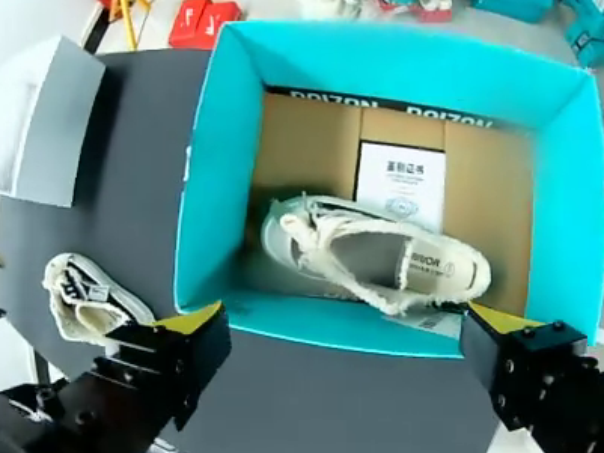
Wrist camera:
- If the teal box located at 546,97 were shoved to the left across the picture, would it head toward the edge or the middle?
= the middle
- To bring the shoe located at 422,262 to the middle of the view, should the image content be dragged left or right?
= left
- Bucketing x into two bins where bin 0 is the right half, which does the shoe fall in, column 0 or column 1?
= column 0
